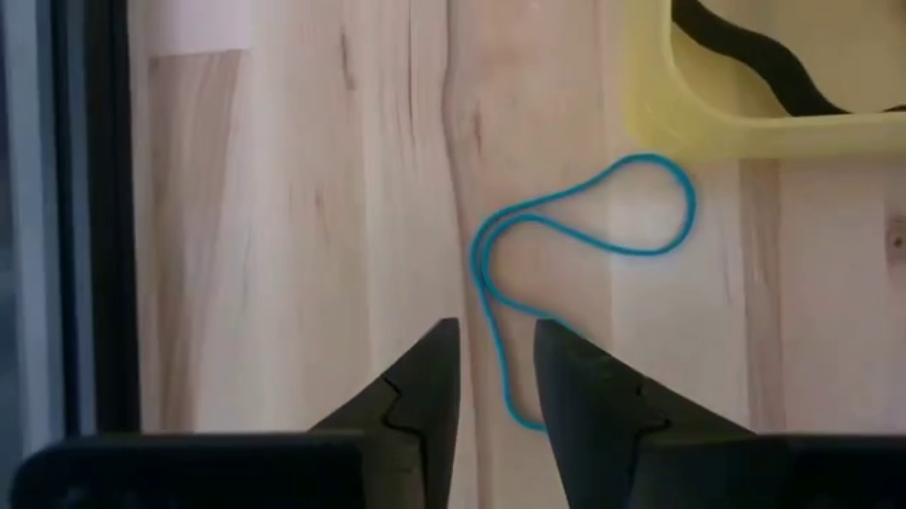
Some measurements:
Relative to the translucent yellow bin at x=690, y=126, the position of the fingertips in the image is lower.
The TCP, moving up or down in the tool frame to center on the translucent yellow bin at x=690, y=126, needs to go 45 mm up.
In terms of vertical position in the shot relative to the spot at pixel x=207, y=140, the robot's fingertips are further down.
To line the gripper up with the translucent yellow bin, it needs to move 67 mm right.
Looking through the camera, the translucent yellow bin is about 152 mm away.
